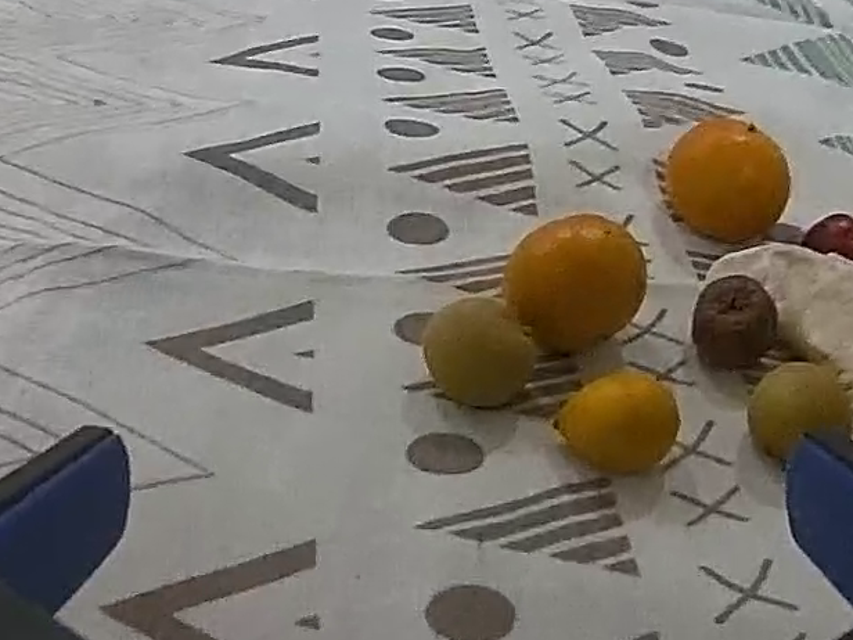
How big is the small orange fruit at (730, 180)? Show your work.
Real size ~ 4.2 cm
Edge pixels: (670, 150), (784, 207)
Size in the image = sqrt((784 - 670)**2 + (207 - 150)**2) = 127 px
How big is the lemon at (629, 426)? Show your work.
Real size ~ 2.7 cm
Edge pixels: (578, 388), (666, 454)
Size in the image = sqrt((666 - 578)**2 + (454 - 388)**2) = 110 px
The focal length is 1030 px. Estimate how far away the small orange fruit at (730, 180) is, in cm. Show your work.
Distance from the camera = focal length * real size / size in the image = 1030 * 4.2 / 127 = 34.1 cm
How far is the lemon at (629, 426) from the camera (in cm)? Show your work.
Distance from the camera = focal length * real size / size in the image = 1030 * 2.7 / 110 = 25.3 cm
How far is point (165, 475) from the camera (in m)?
0.219
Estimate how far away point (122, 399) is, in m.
0.237
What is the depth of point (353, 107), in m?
0.365
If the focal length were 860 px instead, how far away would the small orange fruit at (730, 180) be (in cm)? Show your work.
Distance from the camera = focal length * real size / size in the image = 860 * 4.2 / 127 = 28.4 cm
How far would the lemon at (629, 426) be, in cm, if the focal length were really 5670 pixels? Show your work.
Distance from the camera = focal length * real size / size in the image = 5670 * 2.7 / 110 = 139.2 cm
